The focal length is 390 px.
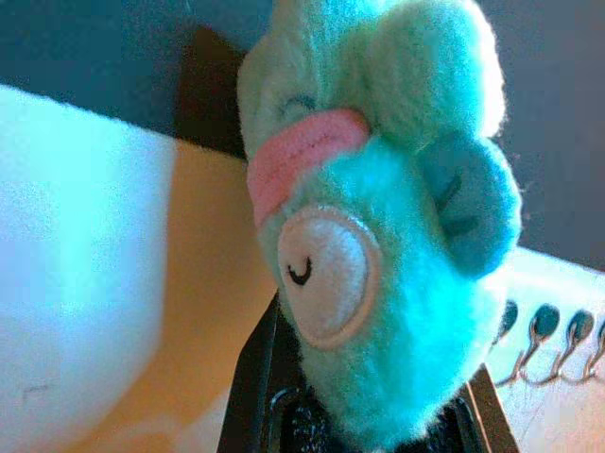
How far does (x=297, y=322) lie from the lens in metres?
0.06

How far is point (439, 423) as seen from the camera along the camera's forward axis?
0.06 metres

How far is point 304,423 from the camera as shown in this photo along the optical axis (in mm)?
61

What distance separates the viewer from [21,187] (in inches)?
3.08

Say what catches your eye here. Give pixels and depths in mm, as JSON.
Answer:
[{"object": "teal plush keychain", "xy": [378, 217], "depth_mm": 56}]

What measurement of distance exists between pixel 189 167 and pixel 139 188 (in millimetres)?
13

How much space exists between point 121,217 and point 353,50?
2.49 inches

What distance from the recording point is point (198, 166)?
0.10m

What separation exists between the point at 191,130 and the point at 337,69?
4.5 cm

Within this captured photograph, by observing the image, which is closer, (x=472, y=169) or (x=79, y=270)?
(x=472, y=169)

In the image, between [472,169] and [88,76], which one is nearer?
[472,169]

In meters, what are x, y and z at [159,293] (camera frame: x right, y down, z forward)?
(-0.036, 0.017, 0.096)

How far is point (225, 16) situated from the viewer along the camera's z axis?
0.308 ft

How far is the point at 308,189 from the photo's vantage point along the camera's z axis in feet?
0.20

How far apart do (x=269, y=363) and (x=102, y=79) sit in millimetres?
70

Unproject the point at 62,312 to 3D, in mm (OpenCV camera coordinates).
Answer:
(-55, 20, 86)

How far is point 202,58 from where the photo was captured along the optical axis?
3.67 inches
